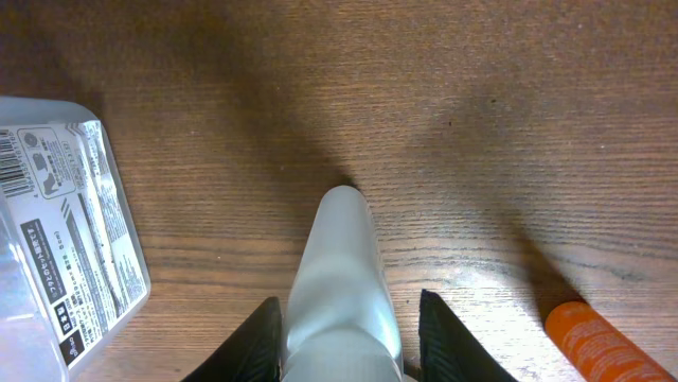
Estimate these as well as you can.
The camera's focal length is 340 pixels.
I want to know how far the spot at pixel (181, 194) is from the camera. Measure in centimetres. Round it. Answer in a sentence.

The camera's distance to the spot at pixel (181, 194) comes out to 18 cm.

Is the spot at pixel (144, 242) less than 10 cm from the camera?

no

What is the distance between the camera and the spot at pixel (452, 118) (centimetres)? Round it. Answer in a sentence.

The scene depth at the spot at pixel (452, 118) is 16 cm.

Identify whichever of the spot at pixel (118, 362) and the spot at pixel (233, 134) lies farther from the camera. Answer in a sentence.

Depth comparison of the spot at pixel (118, 362) and the spot at pixel (233, 134): the farther is the spot at pixel (118, 362).

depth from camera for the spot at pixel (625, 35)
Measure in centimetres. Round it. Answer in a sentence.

The spot at pixel (625, 35) has a depth from the camera of 15 cm.

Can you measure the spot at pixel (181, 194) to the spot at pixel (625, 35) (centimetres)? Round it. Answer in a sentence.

The real-world distance between the spot at pixel (181, 194) and the spot at pixel (625, 35) is approximately 22 cm.

